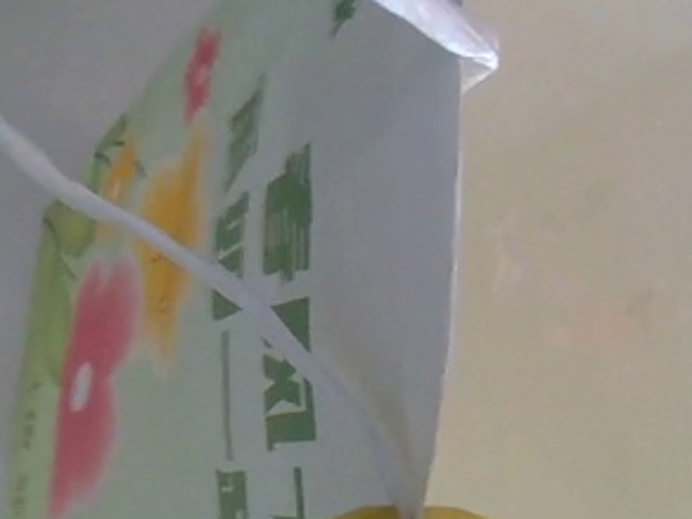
excess range of the surface at (124, 13) relative to the surface at (340, 79):
10.3 in
the surface at (415, 133) range from camera:
4.1 in
3D distance between the surface at (385, 268) and the surface at (415, 133):
0.6 in
which farther the surface at (287, 150) vs the surface at (382, 276):
the surface at (287, 150)
the surface at (273, 430) camera depth:
5.3 in
